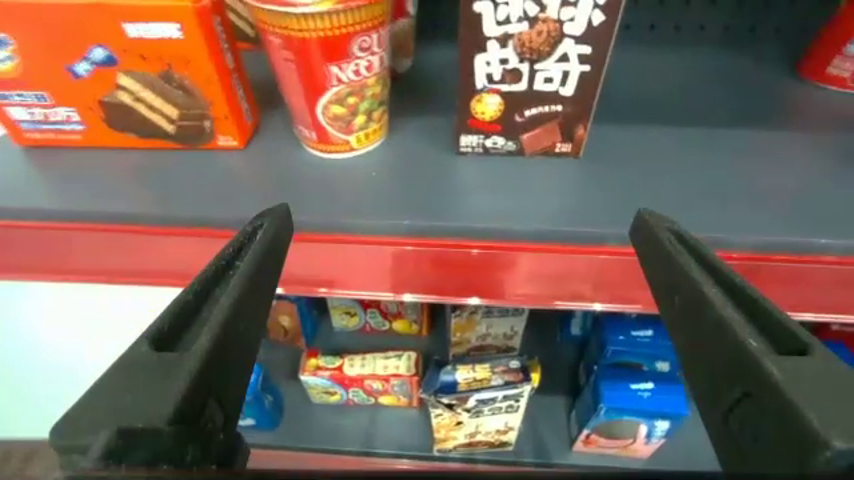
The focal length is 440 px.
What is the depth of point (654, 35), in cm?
45.2
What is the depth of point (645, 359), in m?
0.524
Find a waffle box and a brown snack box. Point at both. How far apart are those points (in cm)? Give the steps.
Waffle box: at (356, 379), depth: about 56.3 cm
Brown snack box: at (535, 42), depth: about 25.1 cm
Offset in the image plane: about 32.9 cm
Depth offset = 56.3 - 25.1 = 31.2 cm
Distance = sqrt(offset in the image plane^2 + depth offset^2) = sqrt(32.9^2 + 31.2^2) = 45.3 cm
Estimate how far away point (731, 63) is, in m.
0.416
